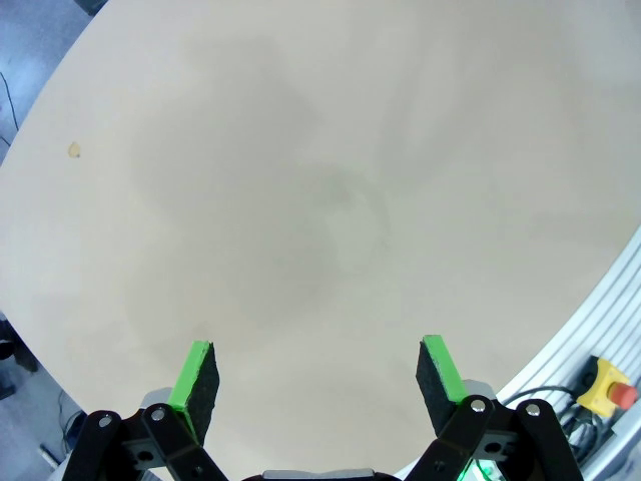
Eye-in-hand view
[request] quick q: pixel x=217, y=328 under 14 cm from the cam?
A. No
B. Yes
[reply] A.
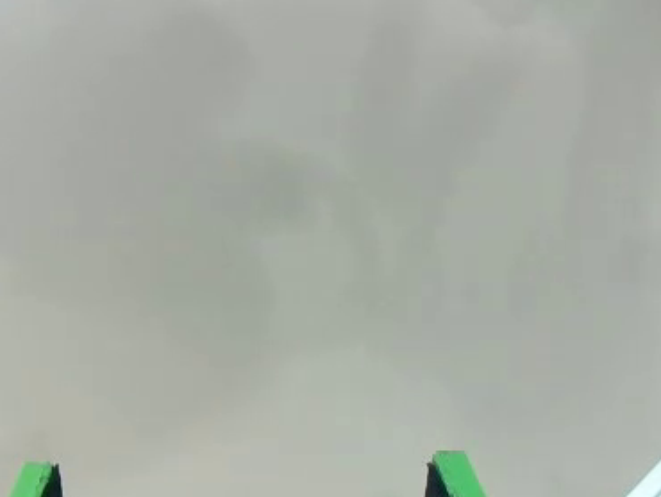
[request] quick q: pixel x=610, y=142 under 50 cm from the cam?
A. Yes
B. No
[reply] A.
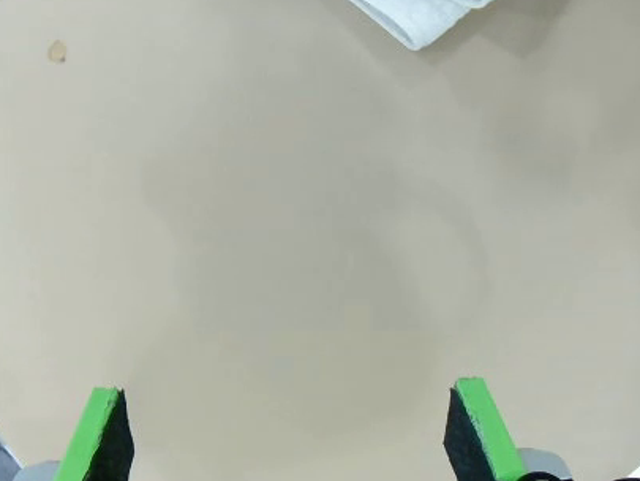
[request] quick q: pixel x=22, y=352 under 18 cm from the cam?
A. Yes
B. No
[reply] B.
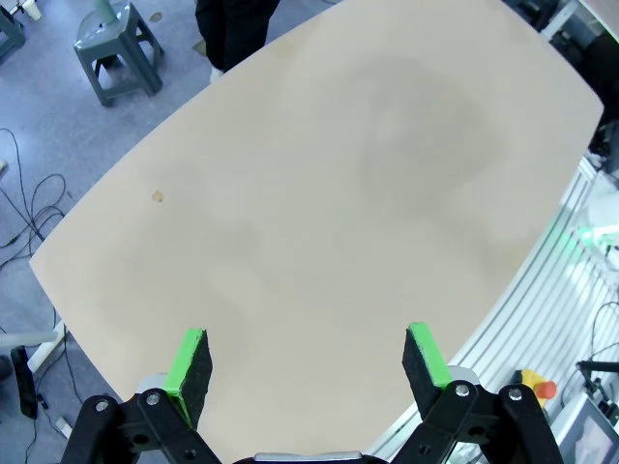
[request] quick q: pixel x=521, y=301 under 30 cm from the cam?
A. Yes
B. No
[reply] B.
